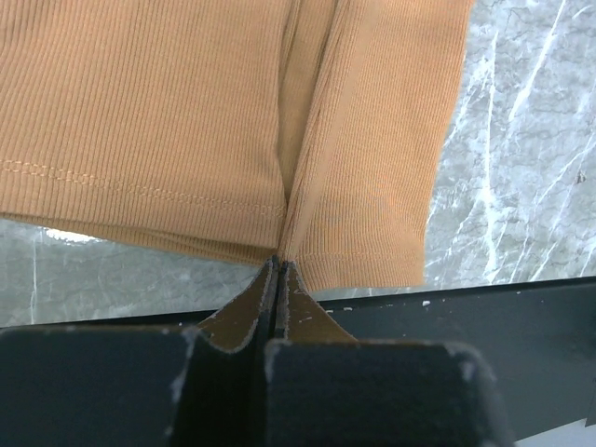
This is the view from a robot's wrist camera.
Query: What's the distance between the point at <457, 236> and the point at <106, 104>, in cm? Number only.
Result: 19.2
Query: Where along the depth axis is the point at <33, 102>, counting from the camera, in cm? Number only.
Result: 12.7
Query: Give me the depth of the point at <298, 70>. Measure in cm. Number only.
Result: 16.2
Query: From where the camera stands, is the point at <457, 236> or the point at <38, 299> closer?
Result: point at <38, 299>
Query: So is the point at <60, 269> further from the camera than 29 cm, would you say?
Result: No
